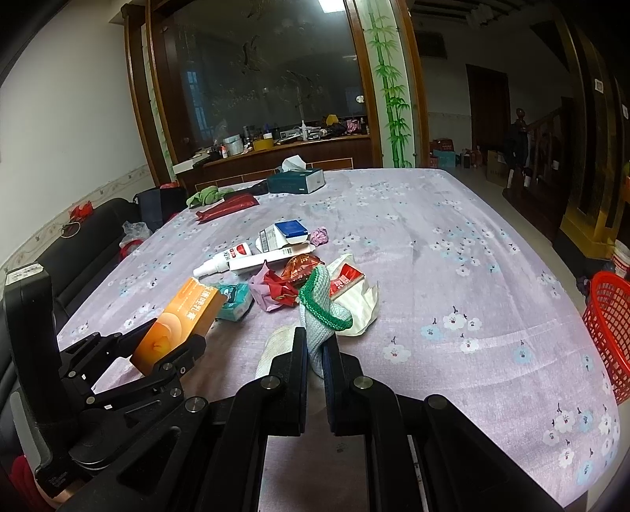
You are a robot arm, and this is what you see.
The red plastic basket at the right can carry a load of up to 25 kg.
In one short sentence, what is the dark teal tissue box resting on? The tissue box is on the pale cloth with a flower pattern.
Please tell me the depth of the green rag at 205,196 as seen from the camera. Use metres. 0.690
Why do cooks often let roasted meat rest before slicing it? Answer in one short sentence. Resting helps the meat keep its juices when it is cut.
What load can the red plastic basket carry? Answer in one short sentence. The red plastic basket can carry up to 25 kg.
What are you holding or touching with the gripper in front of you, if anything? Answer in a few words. A pale cloth with green edging
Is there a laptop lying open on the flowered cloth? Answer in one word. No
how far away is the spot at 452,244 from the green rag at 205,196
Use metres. 0.690
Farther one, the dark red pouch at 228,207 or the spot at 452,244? dark red pouch
